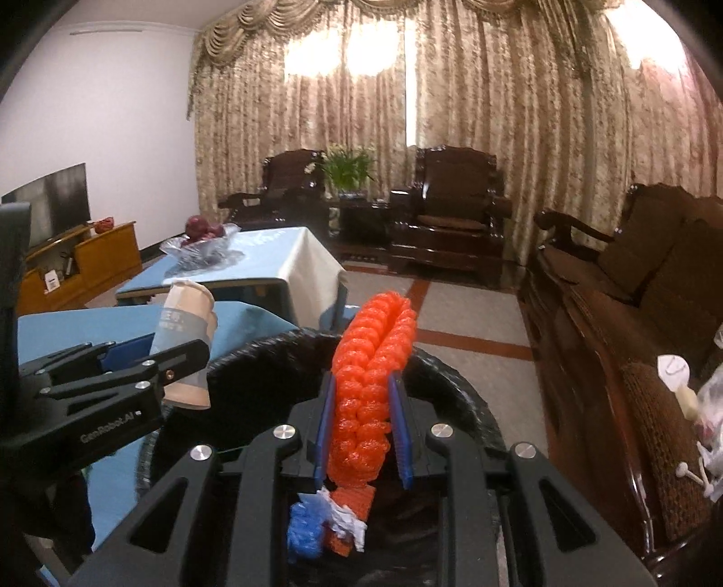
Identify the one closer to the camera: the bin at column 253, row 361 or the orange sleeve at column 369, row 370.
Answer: The closer one is the orange sleeve.
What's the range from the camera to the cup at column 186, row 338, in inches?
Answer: Looks like 6 in.
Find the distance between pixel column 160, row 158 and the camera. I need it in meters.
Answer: 2.56 m.
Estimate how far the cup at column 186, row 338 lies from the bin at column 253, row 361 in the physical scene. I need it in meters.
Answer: My estimate is 0.19 m.
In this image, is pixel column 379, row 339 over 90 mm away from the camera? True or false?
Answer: True
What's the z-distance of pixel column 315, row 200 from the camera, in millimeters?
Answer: Looks like 2444 mm.
